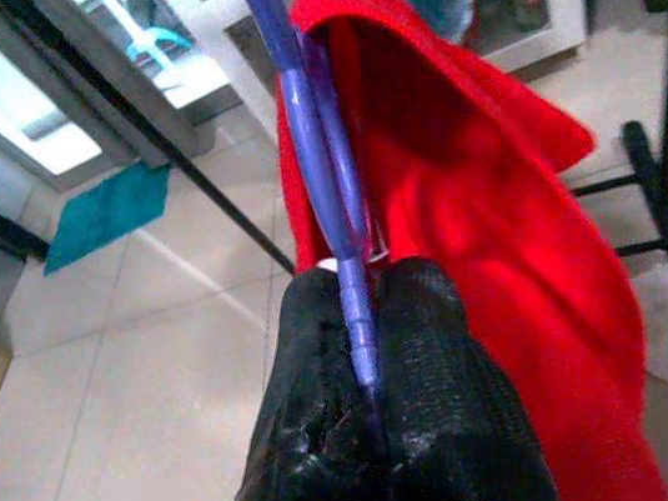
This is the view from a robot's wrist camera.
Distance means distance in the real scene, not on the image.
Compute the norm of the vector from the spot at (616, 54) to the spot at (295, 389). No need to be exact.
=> 119 cm
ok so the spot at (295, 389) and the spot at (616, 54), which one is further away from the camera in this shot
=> The spot at (616, 54)
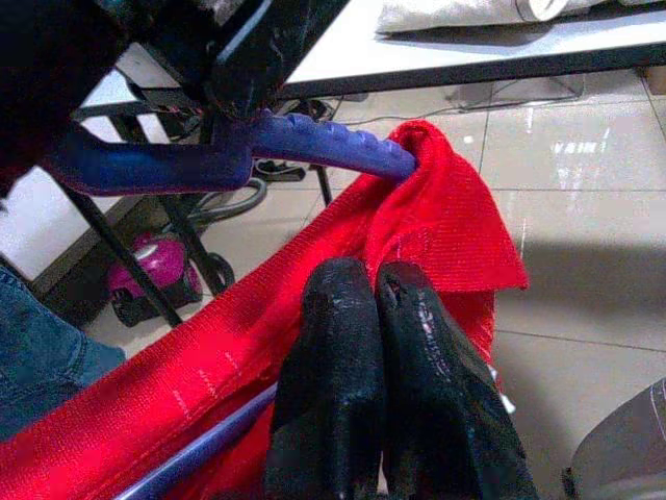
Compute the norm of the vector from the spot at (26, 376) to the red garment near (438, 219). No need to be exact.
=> 50 cm
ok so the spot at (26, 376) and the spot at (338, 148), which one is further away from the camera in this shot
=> The spot at (26, 376)
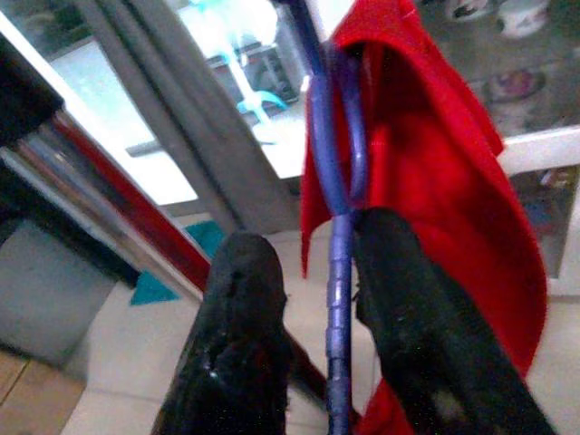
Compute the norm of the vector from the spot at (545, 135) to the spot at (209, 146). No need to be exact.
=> 68 cm
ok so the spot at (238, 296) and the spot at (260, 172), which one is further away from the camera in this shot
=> The spot at (260, 172)
